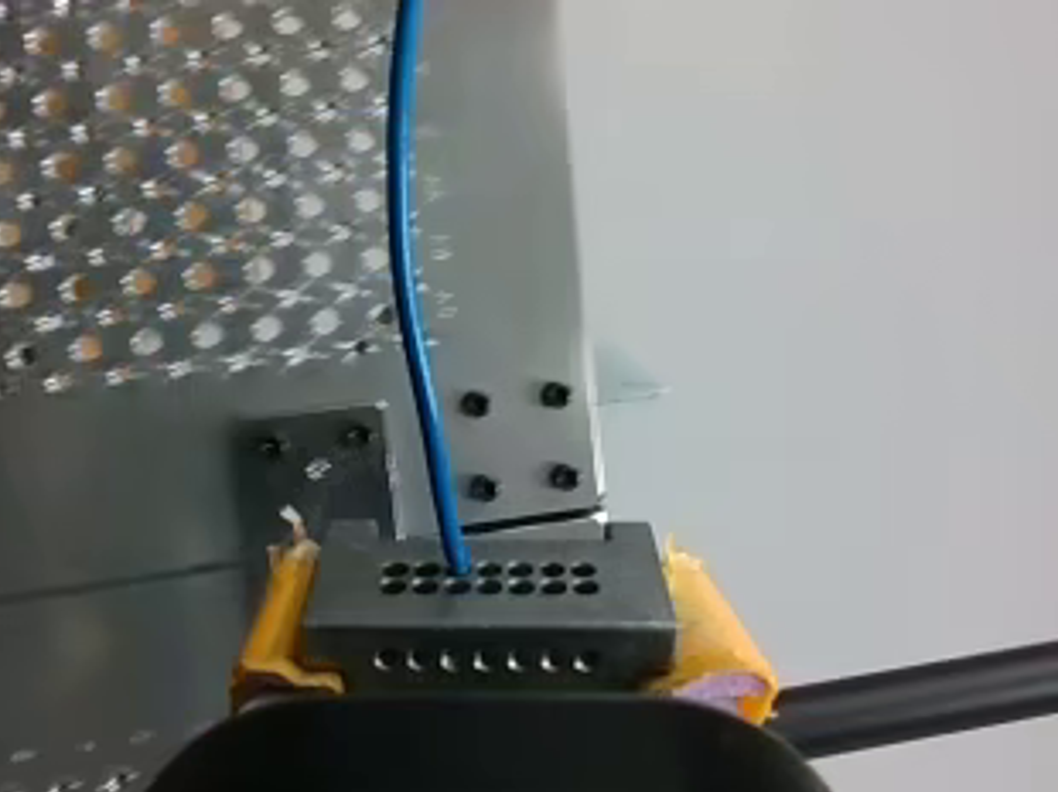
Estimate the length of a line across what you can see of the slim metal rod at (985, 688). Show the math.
Actual size: about 2.8 cm
Edge pixels: (980, 658), (991, 725)
Size in pixels = sqrt((991 - 980)^2 + (725 - 658)^2) = 68 px
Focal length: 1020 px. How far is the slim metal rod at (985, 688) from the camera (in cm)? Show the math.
Depth = focal length * actual size / size in pixels = 1020 * 2.8 / 68 = 42.0 cm
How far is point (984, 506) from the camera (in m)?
0.418
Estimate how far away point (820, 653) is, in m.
0.429
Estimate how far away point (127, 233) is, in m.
0.345
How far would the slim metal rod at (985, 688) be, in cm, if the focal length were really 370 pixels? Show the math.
Depth = focal length * actual size / size in pixels = 370 * 2.8 / 68 = 15.2 cm
